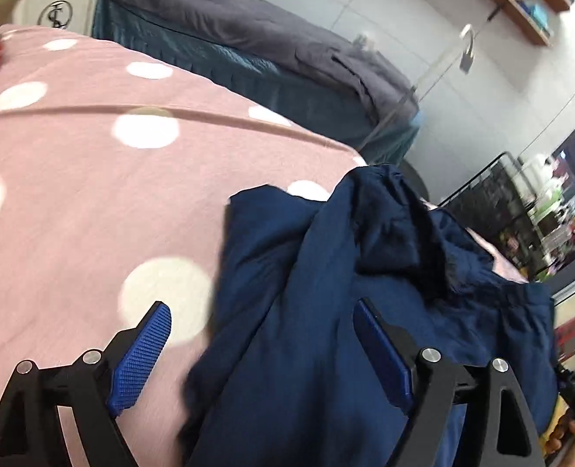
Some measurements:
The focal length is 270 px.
1. how far away is the spot at pixel (162, 97) from the camera in this shot
1) 49.7 centimeters
2) 84.0 centimeters
3) 29.4 centimeters
3
2. How far back from the lens is the spot at pixel (90, 92)?
1) 5.9 centimeters
2) 9.4 centimeters
3) 23.8 centimeters
4) 14.9 centimeters
3
3. Depth to the spot at pixel (329, 16), please.
1) 109.5 centimeters
2) 194.8 centimeters
3) 346.5 centimeters
4) 616.5 centimeters
1
4. What distance is the spot at pixel (271, 199) from the camera at?
1) 3.3 centimeters
2) 11.9 centimeters
3) 22.7 centimeters
4) 6.2 centimeters
3
5. In terms of distance from the camera, does the spot at pixel (396, 366) exceed the spot at pixel (139, 118)?
1) No
2) Yes
1
6. Estimate how far from the lens the spot at pixel (273, 13) is.
1) 23.0 centimeters
2) 44.5 centimeters
3) 86.0 centimeters
3
